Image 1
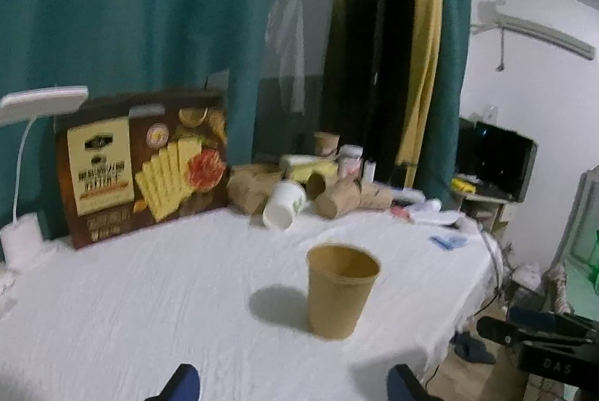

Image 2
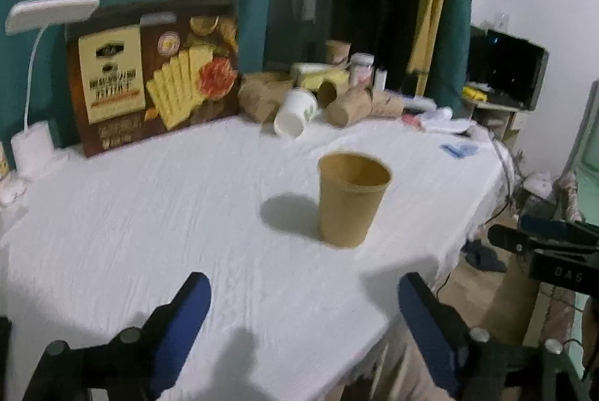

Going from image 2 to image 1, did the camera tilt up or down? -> up
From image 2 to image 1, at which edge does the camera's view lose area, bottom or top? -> bottom
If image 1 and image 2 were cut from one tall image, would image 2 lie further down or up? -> down
